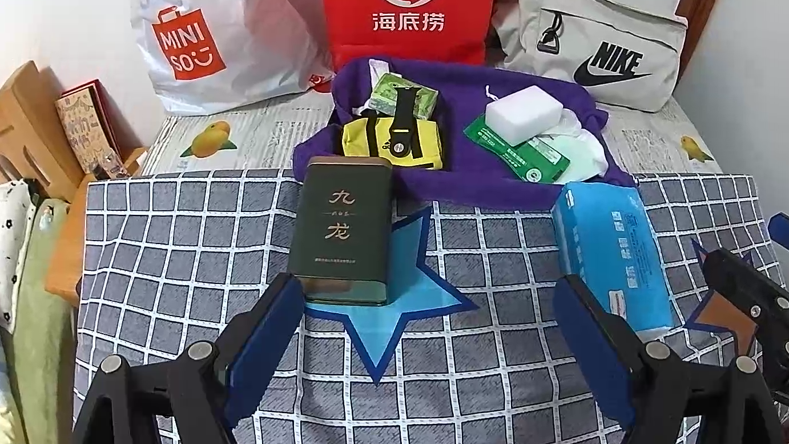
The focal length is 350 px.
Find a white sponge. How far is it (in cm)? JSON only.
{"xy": [523, 115], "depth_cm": 37.2}
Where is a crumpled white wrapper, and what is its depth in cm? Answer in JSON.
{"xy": [578, 143], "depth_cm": 36.9}
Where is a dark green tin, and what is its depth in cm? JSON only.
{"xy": [341, 232], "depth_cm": 26.7}
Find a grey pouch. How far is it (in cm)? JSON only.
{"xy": [595, 43], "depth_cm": 44.2}
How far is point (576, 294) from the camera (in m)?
0.097
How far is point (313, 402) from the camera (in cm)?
23.1
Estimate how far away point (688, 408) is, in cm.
5.3
